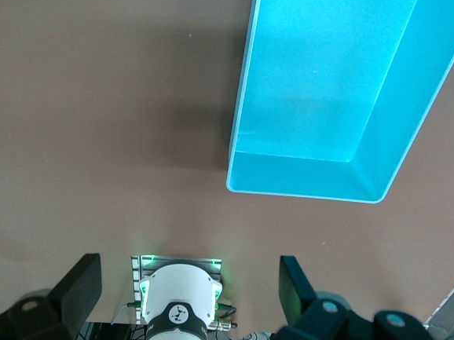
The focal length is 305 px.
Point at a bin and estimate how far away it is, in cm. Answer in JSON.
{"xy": [305, 179], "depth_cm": 48.2}
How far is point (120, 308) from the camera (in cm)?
75.9
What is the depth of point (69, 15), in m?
0.41
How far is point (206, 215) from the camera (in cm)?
60.0
